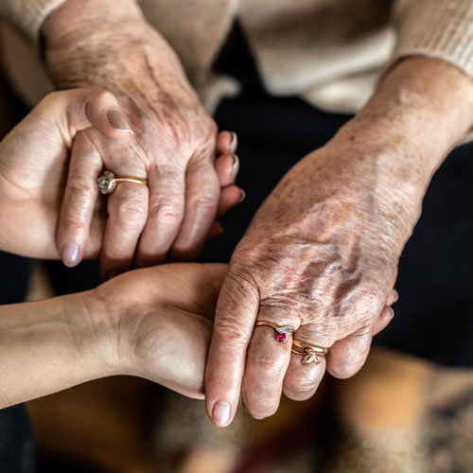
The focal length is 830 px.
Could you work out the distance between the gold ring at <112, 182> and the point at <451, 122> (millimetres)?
191

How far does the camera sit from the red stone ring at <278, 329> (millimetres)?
389

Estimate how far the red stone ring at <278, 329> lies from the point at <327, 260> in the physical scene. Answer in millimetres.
44

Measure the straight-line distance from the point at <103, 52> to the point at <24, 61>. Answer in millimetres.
114

